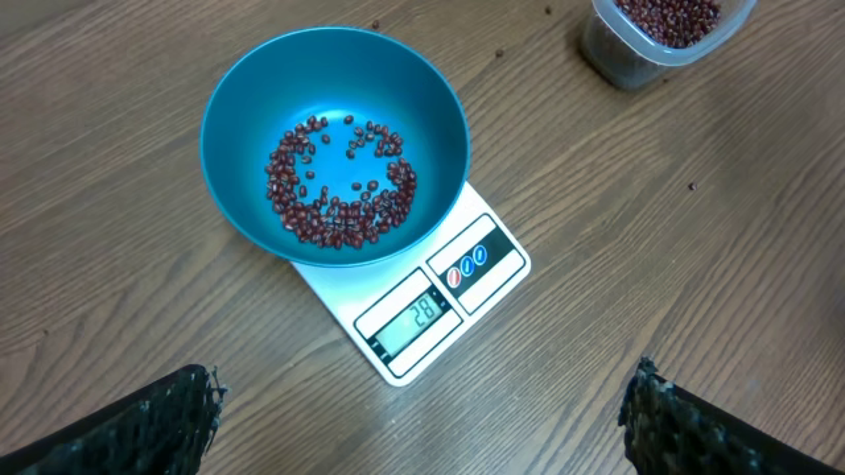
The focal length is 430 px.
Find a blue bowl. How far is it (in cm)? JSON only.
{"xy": [333, 71], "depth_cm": 31.5}
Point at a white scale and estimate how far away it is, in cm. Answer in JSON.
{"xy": [405, 302], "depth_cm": 32.8}
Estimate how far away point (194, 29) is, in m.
0.39
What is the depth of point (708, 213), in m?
0.41
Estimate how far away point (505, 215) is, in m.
0.38
